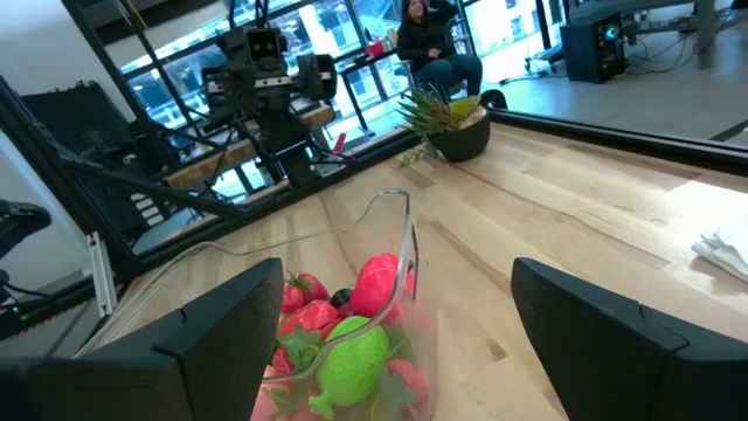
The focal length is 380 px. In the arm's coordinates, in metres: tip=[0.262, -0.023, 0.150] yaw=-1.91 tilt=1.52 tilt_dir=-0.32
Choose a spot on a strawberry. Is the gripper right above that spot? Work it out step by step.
Strawberry: pixel (292, 304)
Going straight down, the gripper lands: below the image
Gap right in the image ≈ -0.131 m
Gap up in the image ≈ 0.186 m
Image right, in the arm's axes = (cos(yaw), sin(yaw)) = (cos(-1.91), sin(-1.91)) = (-0.333, -0.943)
Image up, in the arm's axes = (-sin(yaw), cos(yaw)) = (0.943, -0.333)
Move = gap right * image right + gap up * image up = -0.131 * (-0.333, -0.943) + 0.186 * (0.943, -0.333) = (0.219, 0.062) m
New position = tip + move = (0.262, -0.023) + (0.219, 0.062) = (0.481, 0.039) m
Distance to move = sqrt(0.219^2 + 0.062^2) = 0.228 m
Lined up (within 0.02 m)? 0.228 >= 0.02, so no
